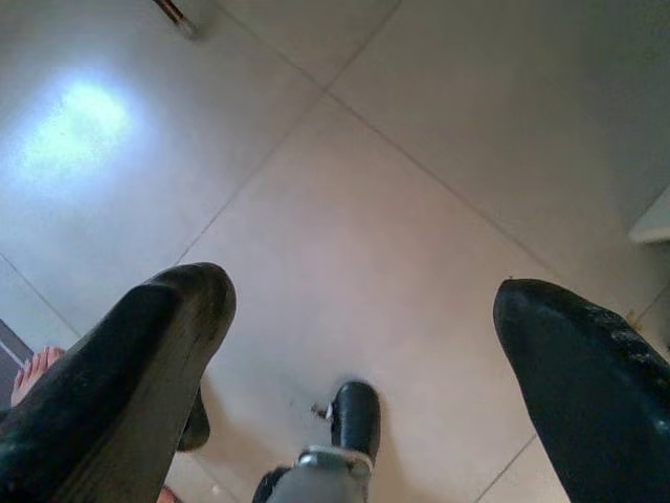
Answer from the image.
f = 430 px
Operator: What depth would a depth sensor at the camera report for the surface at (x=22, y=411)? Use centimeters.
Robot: 5.5 cm
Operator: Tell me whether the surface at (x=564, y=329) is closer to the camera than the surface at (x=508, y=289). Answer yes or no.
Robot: yes
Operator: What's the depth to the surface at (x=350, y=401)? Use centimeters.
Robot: 61.5 cm
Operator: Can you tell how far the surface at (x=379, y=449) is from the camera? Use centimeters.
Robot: 64.3 cm
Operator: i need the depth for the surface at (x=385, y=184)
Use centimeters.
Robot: 67.4 cm
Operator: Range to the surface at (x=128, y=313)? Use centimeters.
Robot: 6.8 cm
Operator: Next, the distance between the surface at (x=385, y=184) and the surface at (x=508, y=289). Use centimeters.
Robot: 58.9 cm
